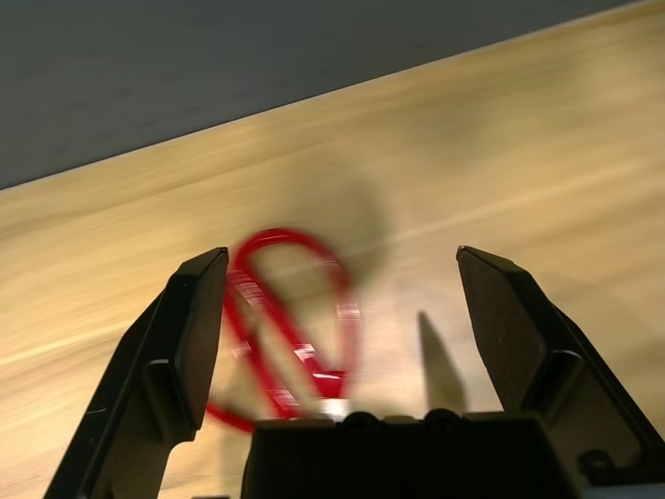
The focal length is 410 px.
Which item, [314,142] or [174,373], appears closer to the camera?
[174,373]

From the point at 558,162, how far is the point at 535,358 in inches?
6.05

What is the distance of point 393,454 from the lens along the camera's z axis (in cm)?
6.1

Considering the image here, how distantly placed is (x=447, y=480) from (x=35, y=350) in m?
0.239

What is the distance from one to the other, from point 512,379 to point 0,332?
0.850 feet

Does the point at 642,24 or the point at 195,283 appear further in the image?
the point at 642,24

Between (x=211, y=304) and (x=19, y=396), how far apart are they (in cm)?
18.4

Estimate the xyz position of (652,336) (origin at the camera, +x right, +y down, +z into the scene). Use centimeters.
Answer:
(13.5, 3.6, 17.1)

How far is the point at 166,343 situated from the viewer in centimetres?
7.7

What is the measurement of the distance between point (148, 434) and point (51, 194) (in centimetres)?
22.6

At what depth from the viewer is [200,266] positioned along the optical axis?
0.333ft

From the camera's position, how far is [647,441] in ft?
0.211

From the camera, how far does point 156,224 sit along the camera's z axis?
0.754 ft

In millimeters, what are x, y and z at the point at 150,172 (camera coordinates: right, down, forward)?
(-105, -46, 236)

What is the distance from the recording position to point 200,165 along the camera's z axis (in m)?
0.233

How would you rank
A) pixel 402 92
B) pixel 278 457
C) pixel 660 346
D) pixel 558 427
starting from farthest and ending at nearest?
pixel 402 92 > pixel 660 346 > pixel 558 427 > pixel 278 457

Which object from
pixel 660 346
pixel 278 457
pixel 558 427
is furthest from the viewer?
pixel 660 346

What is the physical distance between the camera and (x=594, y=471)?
0.201 feet

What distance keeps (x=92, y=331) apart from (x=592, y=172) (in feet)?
0.878

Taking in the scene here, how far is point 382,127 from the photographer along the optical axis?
0.735ft

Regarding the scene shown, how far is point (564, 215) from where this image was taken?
0.195 m

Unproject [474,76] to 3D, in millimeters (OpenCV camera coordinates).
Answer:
(78, -96, 224)
